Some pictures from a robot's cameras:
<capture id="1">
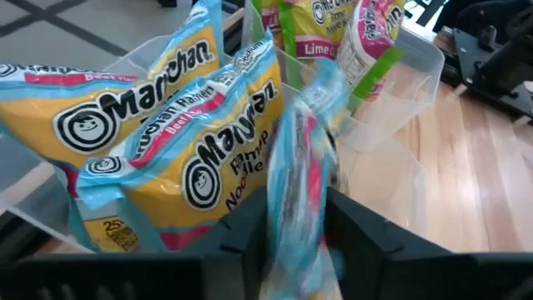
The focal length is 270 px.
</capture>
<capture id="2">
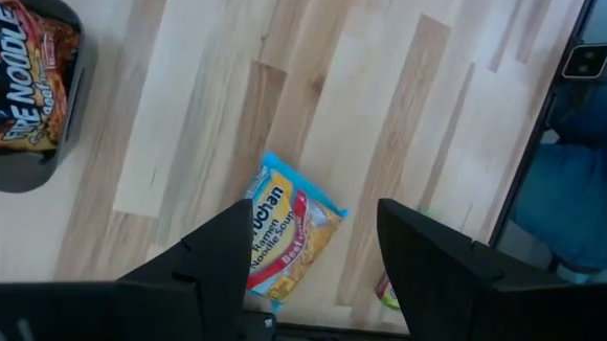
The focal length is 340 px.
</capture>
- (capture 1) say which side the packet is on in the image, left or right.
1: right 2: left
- 2
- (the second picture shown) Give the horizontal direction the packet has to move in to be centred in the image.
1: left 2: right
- 2
